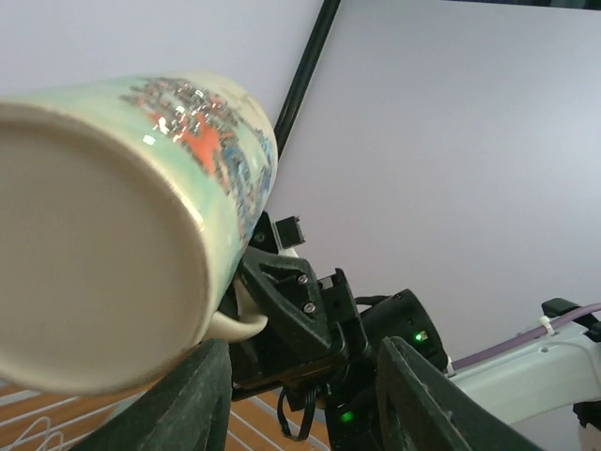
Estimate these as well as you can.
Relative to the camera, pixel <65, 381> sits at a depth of 9 cm.
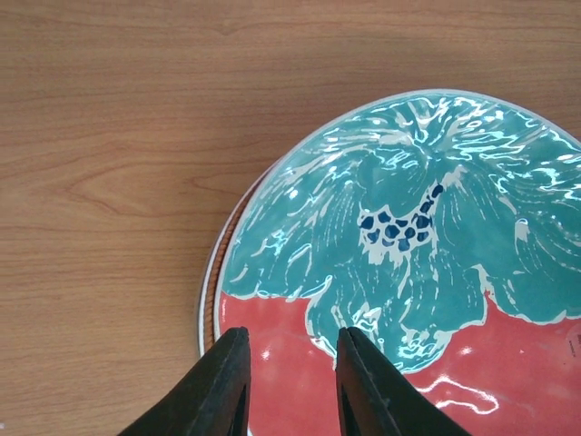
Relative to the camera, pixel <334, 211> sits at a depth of 18 cm.
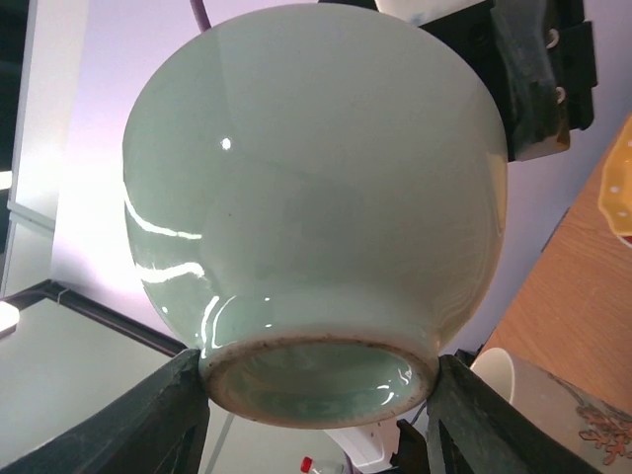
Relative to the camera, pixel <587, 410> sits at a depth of 29 cm.
